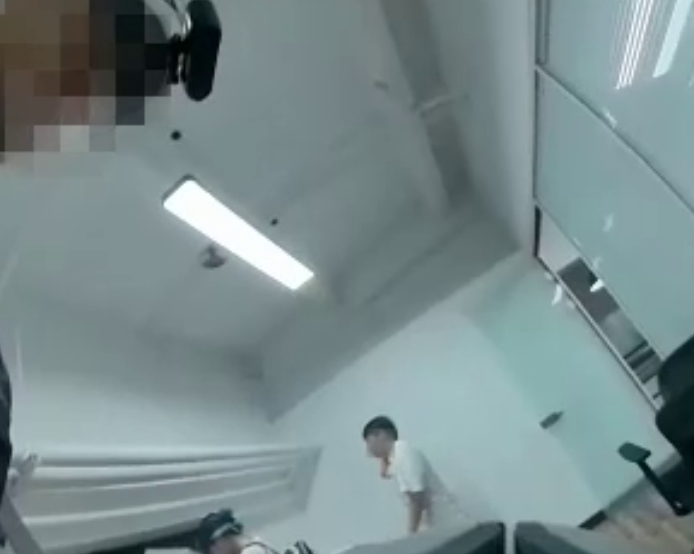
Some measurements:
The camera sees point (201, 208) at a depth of 207 centimeters.
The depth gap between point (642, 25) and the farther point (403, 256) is 306 centimeters.
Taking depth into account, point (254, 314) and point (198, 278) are 80 centimeters apart.
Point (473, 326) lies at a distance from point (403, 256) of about 110 centimeters.
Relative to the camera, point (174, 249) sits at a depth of 287 centimeters.
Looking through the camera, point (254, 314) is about 382 centimeters away.
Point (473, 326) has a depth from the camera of 316 centimeters.
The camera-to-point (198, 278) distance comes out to 317 centimeters.
